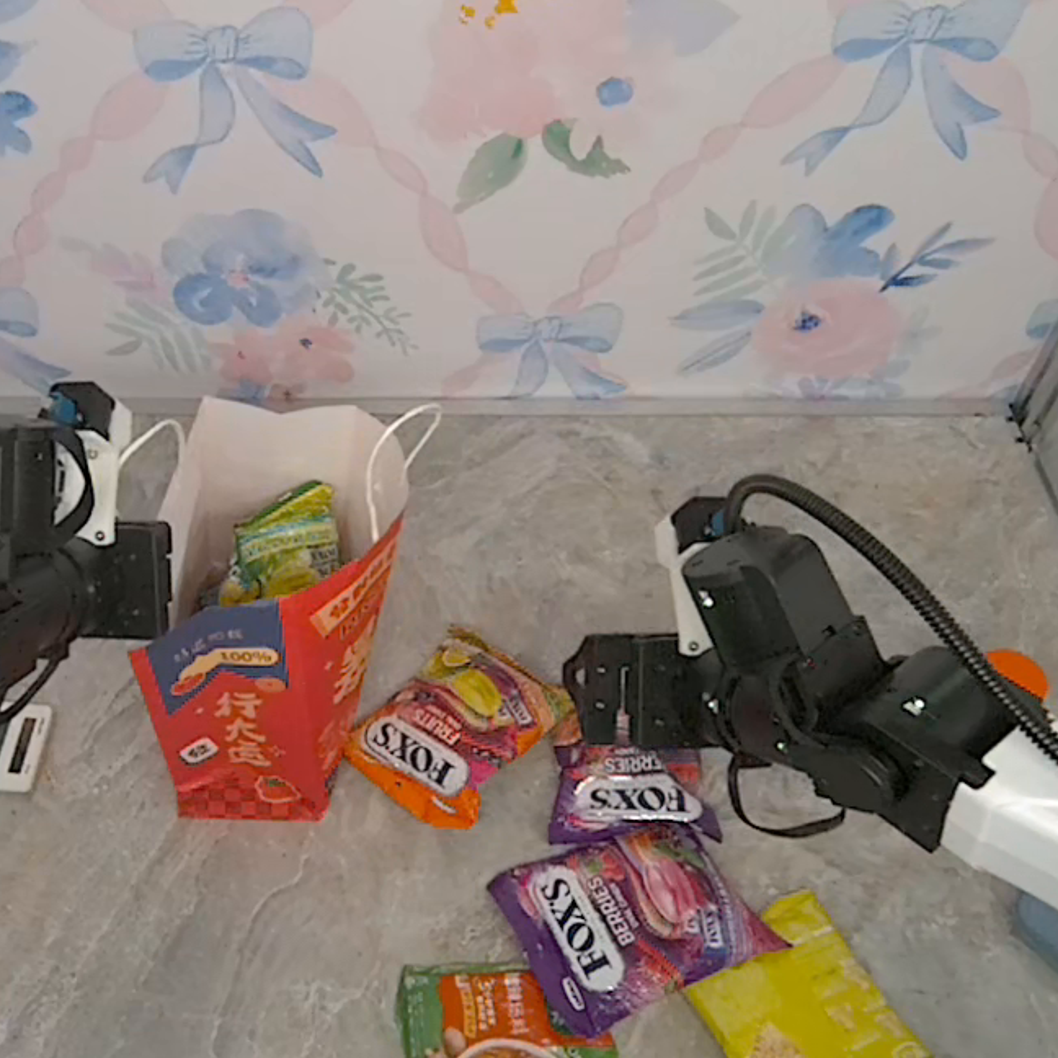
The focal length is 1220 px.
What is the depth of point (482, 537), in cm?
113.3
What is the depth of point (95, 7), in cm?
95.6
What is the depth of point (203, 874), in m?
0.921
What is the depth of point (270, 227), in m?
1.110
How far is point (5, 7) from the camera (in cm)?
95.3
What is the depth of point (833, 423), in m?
1.227
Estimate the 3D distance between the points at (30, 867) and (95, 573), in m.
0.355
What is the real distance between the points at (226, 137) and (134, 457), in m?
0.438
